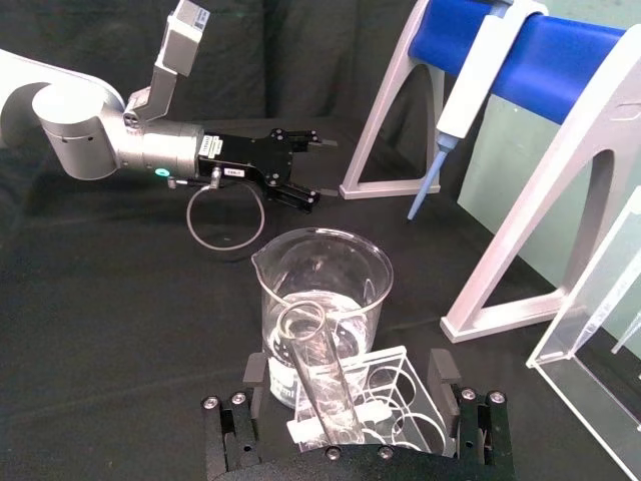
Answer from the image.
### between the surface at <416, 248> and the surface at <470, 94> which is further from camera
the surface at <416, 248>

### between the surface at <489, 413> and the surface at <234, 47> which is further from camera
the surface at <234, 47>

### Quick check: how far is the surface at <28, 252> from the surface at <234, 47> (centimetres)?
50.9 centimetres

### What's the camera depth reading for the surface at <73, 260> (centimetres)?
42.9 centimetres

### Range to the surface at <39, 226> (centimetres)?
47.1 centimetres

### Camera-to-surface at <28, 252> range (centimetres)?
43.3 centimetres

